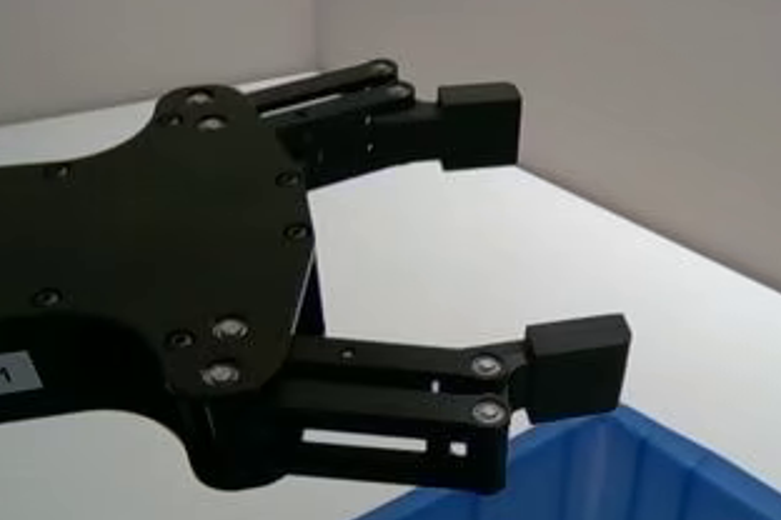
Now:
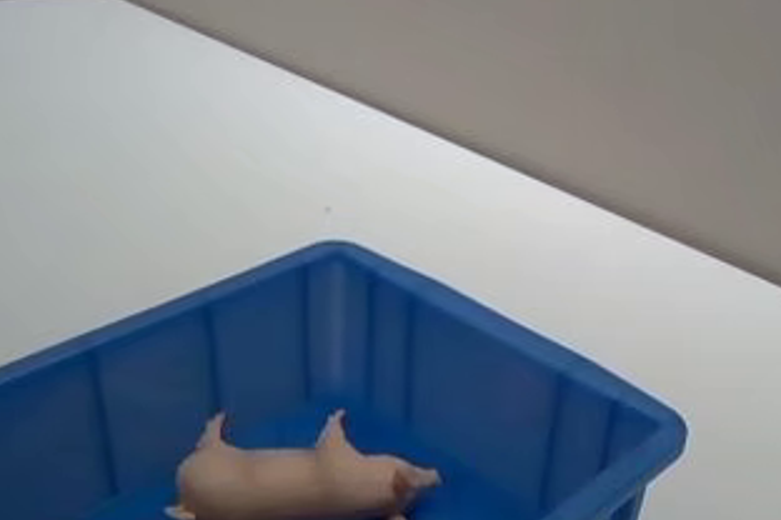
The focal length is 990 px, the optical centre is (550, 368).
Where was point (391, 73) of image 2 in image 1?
[614, 168]
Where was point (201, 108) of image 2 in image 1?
[422, 205]
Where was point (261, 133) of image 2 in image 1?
[483, 234]
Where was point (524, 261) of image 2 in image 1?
[770, 389]
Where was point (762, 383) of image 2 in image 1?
out of view
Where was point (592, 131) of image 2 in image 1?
out of view
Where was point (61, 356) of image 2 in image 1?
out of view
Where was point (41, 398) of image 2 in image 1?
out of view
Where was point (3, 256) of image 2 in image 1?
hidden
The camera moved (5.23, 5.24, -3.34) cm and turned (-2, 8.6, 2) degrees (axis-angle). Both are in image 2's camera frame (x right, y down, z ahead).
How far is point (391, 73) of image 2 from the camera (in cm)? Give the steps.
Match in image 1: (614, 168)
Lens distortion: small
Corrected for the turn = (614, 168) rotated by (2, -8.6, -2) degrees = (457, 132)
Shift in x = 457 - 391 = 66 px
Pixels from centre = 457 - 550 = -93 px
Depth = (focal length * move right - pixels from centre * move ahead) / shift = (990 * 5.23 - (-93) * (-3.34)) / 66 = (5177.7 - 310.62) / 66 = 4867.08 / 66 = 73.7 cm
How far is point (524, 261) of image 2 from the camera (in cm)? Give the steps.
Match in image 1: (770, 389)
Lens distortion: small
Corrected for the turn = (770, 389) rotated by (2, -8.6, -2) degrees = (618, 349)
Shift in x = 618 - 524 = 94 px
Pixels from centre = 618 - 550 = 68 px
Depth = (focal length * move right - pixels from centre * move ahead) / shift = (990 * 5.23 - 68 * (-3.34)) / 94 = (5177.7 - (-227.12)) / 94 = 5404.82 / 94 = 57.5 cm
